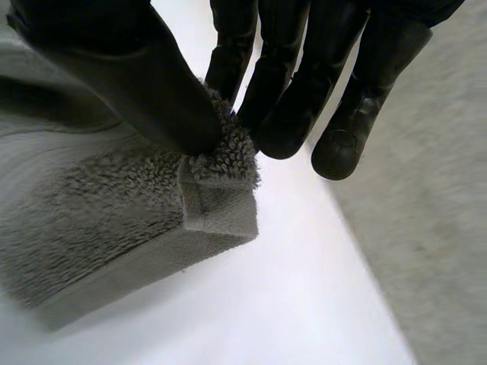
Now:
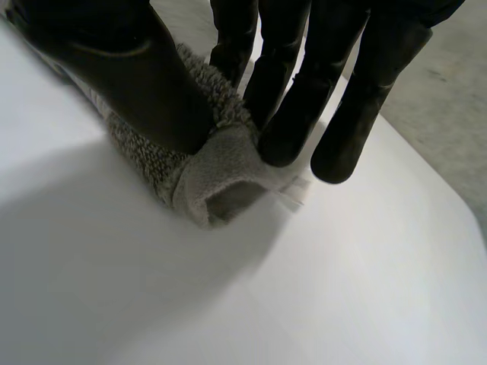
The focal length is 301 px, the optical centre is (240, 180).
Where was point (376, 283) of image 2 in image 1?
out of view
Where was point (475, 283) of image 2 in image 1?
out of view
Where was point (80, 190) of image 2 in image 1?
out of view
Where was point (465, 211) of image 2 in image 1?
out of view
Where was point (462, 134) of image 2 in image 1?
[433, 312]
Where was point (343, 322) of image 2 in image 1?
out of view
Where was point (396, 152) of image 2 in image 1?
[356, 319]
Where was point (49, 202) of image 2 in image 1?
out of view
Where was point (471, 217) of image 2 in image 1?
out of view
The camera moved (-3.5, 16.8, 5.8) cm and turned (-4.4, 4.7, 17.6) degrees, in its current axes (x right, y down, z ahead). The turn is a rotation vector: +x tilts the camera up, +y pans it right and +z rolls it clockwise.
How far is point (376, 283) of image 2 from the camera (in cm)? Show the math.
Same point in image 1: out of view, so can't triangulate
Depth by eye ≈ 19.7 cm
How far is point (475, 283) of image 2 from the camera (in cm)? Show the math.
Same point in image 1: out of view, so can't triangulate
Depth by eye ≈ 31.6 cm
